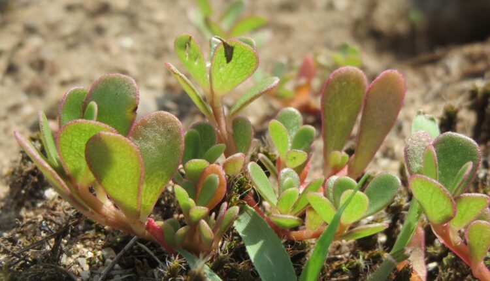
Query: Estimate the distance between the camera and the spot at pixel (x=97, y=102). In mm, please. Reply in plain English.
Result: From the viewpoint of this photo, the spot at pixel (x=97, y=102) is 116 millimeters away.
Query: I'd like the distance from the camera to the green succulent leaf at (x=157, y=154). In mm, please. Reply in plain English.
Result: Seen from the camera, the green succulent leaf at (x=157, y=154) lies at a depth of 114 millimeters.
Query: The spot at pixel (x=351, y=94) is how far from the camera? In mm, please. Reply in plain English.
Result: The spot at pixel (x=351, y=94) has a depth from the camera of 130 millimeters.
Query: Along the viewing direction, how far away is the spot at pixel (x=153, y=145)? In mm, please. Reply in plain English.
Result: The spot at pixel (x=153, y=145) sits 114 millimeters from the camera.
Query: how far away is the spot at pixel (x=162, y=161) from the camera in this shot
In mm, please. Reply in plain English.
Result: In this image, the depth of the spot at pixel (x=162, y=161) is roughly 114 millimeters.
